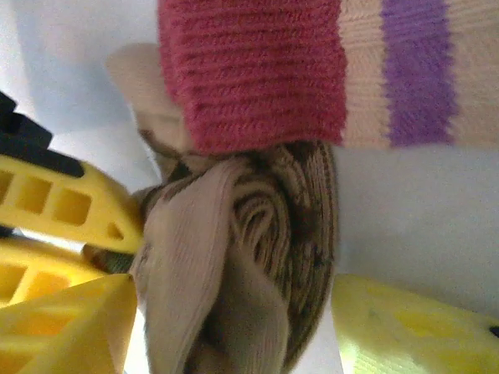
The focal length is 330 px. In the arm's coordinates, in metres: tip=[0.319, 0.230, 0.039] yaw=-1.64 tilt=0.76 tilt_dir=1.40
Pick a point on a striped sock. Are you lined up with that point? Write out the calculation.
Striped sock: at (252, 57)
Where the gripper would land if it went straight down: (234, 290)
Offset right in the image ≈ 0.001 m
Offset up in the image ≈ 0.063 m
Image right, in the arm's axes = (cos(yaw), sin(yaw)) = (cos(-1.64), sin(-1.64)) = (-0.069, -0.998)
Image up, in the arm's axes = (-sin(yaw), cos(yaw)) = (0.998, -0.069)
Move = offset right * image right + offset up * image up = 0.001 * (-0.069, -0.998) + 0.063 * (0.998, -0.069) = (0.063, -0.005) m
New position = tip + move = (0.319, 0.230) + (0.063, -0.005) = (0.382, 0.225) m
Distance to move = sqrt(0.063^2 + (-0.005)^2) = 0.063 m
Lined up (within 0.02 m)? 0.063 >= 0.02, so no
